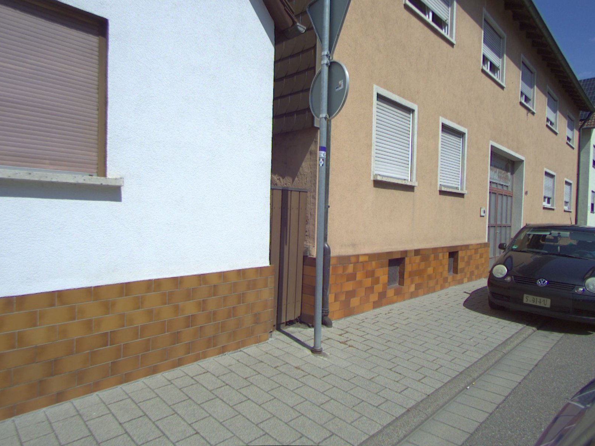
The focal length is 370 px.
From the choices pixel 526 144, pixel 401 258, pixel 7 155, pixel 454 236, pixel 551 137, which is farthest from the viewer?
pixel 551 137

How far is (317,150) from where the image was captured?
15.9 ft

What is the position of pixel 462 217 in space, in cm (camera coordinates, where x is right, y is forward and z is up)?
(364, 830, 13)

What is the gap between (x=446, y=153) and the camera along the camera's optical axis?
7.86m

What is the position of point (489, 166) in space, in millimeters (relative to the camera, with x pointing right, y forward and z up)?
(5213, 10198, 1467)

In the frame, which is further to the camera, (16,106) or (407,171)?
(407,171)

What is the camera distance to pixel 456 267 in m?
8.22

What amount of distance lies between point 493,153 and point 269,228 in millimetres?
8752

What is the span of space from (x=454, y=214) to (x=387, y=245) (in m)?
2.74

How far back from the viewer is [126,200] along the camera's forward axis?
300cm

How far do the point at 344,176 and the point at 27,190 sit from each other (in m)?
3.76

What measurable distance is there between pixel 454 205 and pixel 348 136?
388cm

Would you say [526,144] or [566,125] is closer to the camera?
[526,144]

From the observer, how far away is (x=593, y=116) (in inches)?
873

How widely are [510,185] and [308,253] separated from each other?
9.84 metres

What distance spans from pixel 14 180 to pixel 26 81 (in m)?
0.69

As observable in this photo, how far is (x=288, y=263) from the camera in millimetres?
4609

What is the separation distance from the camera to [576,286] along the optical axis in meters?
5.14

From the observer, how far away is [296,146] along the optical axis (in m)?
5.07

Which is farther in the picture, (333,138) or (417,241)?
(417,241)

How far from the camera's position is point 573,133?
59.7 feet

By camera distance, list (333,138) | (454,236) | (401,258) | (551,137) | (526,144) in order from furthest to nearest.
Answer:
(551,137) > (526,144) > (454,236) > (401,258) > (333,138)

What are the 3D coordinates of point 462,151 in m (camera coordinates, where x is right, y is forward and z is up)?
(3.66, 8.34, 1.52)
